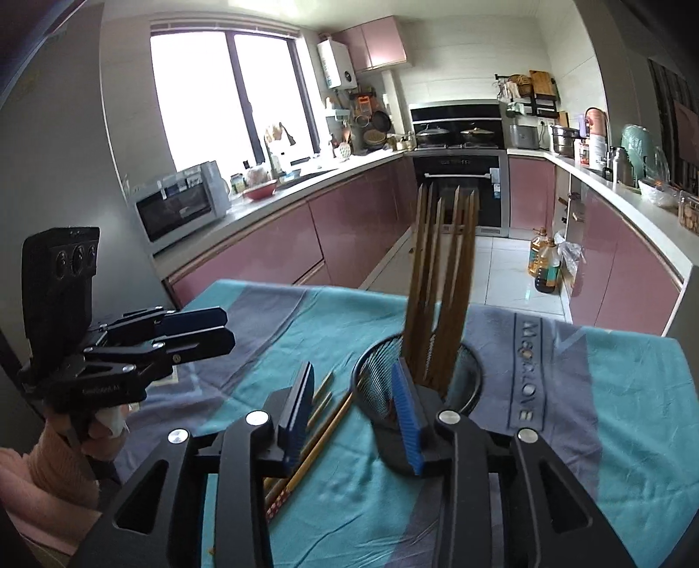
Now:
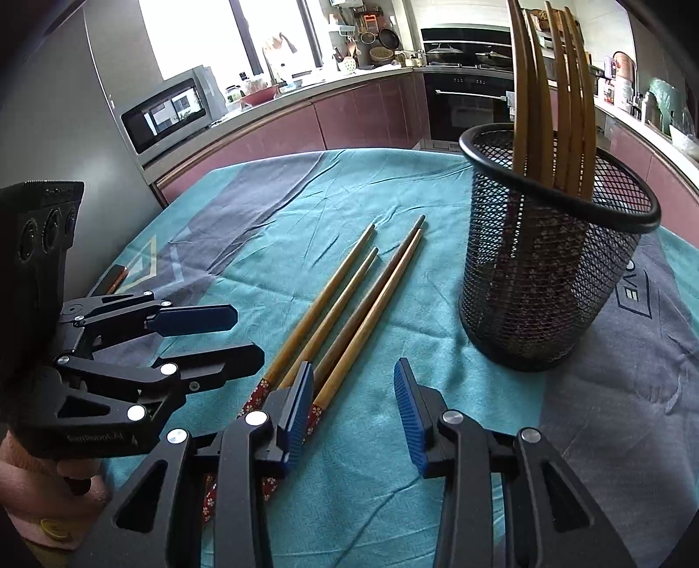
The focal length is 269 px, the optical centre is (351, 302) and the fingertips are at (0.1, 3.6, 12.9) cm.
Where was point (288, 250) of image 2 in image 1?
[276, 385]
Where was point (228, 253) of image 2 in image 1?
[234, 379]
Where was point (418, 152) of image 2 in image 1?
[376, 295]
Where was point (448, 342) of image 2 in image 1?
[364, 458]
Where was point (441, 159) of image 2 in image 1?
[392, 304]
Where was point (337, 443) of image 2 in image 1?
[298, 507]
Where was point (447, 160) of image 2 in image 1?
[396, 305]
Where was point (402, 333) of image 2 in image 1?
[340, 451]
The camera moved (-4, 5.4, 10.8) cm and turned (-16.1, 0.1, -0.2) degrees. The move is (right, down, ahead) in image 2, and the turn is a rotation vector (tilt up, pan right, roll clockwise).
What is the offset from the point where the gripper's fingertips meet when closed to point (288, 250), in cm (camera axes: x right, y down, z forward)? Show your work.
In image 1: (276, 385)
Lens distortion: too large to triangulate
Depth by eye ≈ 21.5 cm
Right of the camera ≈ -5.2 cm
Down from the camera ≈ -4.3 cm
Offset = (right, down, depth) - fingertips = (-5.2, -4.3, 21.5) - (0.1, 3.6, 12.9) = (-5.3, -7.9, 8.6) cm
Would closing now pinch that exact spot? no
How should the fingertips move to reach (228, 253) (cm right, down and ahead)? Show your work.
In image 1: (234, 379)
Lens distortion: too large to triangulate
Depth by eye ≈ 23.4 cm
Right of the camera ≈ -11.7 cm
Down from the camera ≈ -4.7 cm
Offset = (right, down, depth) - fingertips = (-11.7, -4.7, 23.4) - (0.1, 3.6, 12.9) = (-11.8, -8.3, 10.5) cm
Would closing now pinch that exact spot? no
